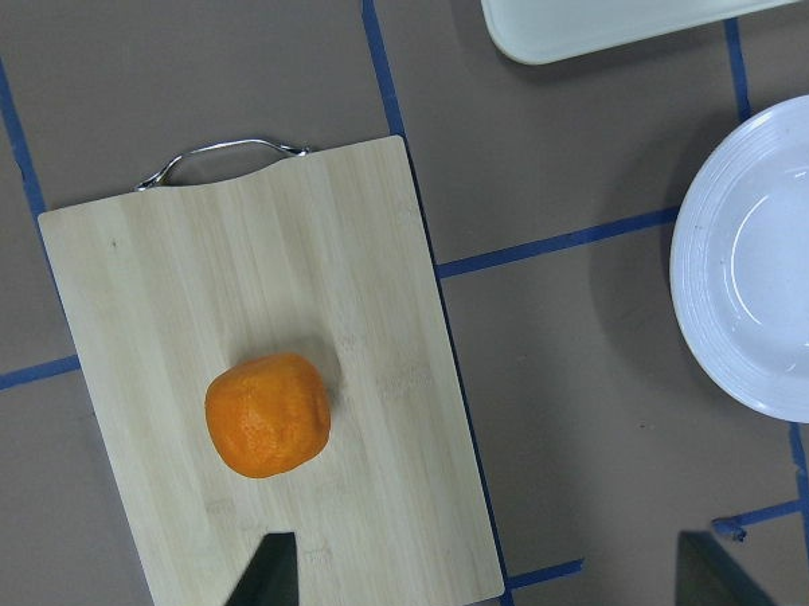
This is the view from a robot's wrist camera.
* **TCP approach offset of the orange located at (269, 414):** 196mm
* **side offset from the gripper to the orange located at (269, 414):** 108mm left
